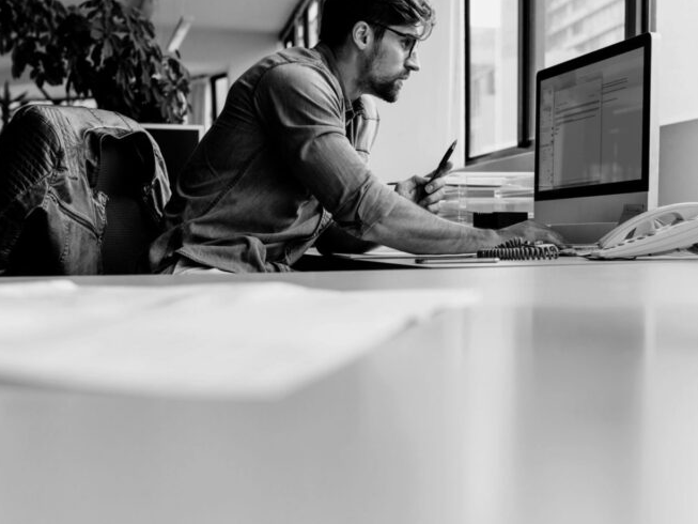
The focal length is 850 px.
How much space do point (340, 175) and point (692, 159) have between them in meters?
0.92

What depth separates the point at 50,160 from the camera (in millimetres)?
1735

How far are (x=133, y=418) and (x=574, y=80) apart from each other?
77.2 inches

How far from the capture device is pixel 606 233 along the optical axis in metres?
1.80

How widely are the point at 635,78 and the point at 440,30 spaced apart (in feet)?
8.34

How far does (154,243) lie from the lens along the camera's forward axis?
192 centimetres

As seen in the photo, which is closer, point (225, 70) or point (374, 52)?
point (374, 52)

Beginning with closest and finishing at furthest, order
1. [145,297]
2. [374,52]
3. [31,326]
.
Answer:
[31,326]
[145,297]
[374,52]

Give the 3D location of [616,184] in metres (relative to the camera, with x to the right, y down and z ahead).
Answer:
(0.57, -0.17, 1.81)

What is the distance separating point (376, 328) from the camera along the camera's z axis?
36cm

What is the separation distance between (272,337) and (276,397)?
0.07 m

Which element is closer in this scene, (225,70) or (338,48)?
(338,48)

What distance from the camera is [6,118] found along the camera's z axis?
14.6 ft

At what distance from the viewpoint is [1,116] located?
462 centimetres

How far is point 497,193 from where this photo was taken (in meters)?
2.49

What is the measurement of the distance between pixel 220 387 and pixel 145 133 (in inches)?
75.9

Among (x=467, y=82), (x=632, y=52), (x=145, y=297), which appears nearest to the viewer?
(x=145, y=297)

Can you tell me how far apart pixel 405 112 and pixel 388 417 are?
3.97m

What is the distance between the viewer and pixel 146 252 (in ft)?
6.41

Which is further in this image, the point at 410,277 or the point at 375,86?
the point at 375,86

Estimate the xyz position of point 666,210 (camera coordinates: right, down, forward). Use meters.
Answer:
(0.60, -0.10, 1.59)

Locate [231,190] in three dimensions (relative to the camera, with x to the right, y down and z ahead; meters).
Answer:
(-0.27, -0.16, 1.95)

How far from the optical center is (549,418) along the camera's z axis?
0.76 ft
